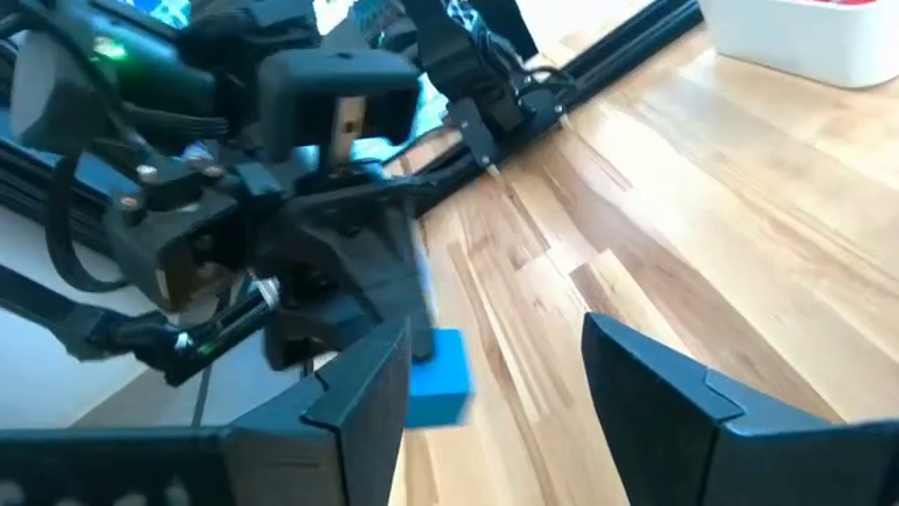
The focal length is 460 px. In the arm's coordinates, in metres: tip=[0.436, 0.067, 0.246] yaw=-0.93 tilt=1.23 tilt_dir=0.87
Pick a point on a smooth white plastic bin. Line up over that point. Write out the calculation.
Smooth white plastic bin: pixel (829, 42)
Going straight down, the gripper lands: below the picture
Offset right in the picture ≈ 0.219 m
Offset up in the picture ≈ 0.318 m
Picture right, in the arm's axes = (cos(yaw), sin(yaw)) = (cos(-0.93), sin(-0.93)) = (0.598, -0.802)
Picture up, in the arm's axes = (-sin(yaw), cos(yaw)) = (0.802, 0.598)
Move = offset right * picture right + offset up * picture up = 0.219 * (0.598, -0.802) + 0.318 * (0.802, 0.598) = (0.386, 0.015) m
Target = tip + move = (0.436, 0.067) + (0.386, 0.015) = (0.822, 0.082) m
Distance to move = sqrt(0.386^2 + 0.015^2) = 0.386 m
Lined up already (within 0.02 m)? 0.386 >= 0.02, so no
